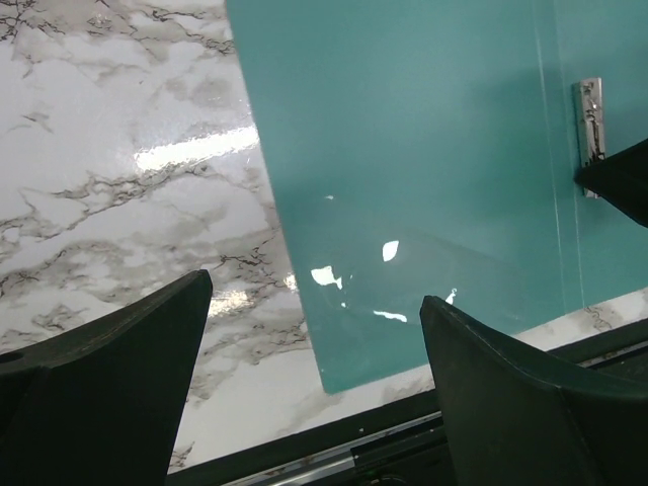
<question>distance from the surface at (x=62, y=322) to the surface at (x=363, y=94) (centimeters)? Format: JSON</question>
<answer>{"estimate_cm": 27.2}</answer>
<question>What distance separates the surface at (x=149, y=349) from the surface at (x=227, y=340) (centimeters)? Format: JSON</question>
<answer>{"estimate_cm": 20.9}</answer>
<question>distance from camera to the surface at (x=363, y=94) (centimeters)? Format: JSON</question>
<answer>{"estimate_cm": 29.3}</answer>
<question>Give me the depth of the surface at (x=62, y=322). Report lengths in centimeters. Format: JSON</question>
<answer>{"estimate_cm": 27.7}</answer>
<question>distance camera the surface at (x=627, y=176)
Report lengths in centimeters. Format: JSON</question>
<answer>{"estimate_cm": 29.6}</answer>
